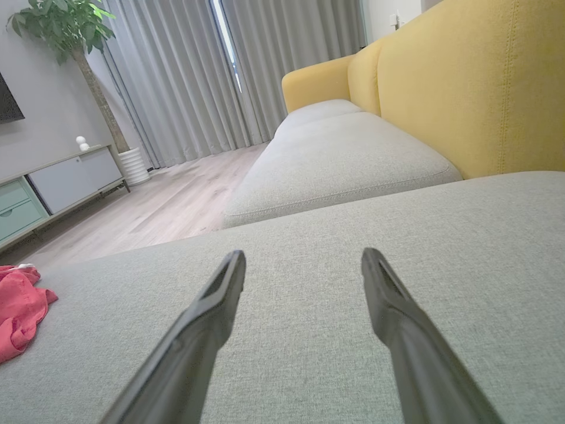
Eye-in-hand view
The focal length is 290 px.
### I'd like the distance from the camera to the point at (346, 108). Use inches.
70.4

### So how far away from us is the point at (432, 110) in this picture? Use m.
0.765

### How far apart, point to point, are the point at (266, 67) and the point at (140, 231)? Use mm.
2471

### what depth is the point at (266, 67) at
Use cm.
342.0

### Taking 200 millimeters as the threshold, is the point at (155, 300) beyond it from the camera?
Yep

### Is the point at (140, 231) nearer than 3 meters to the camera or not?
Yep

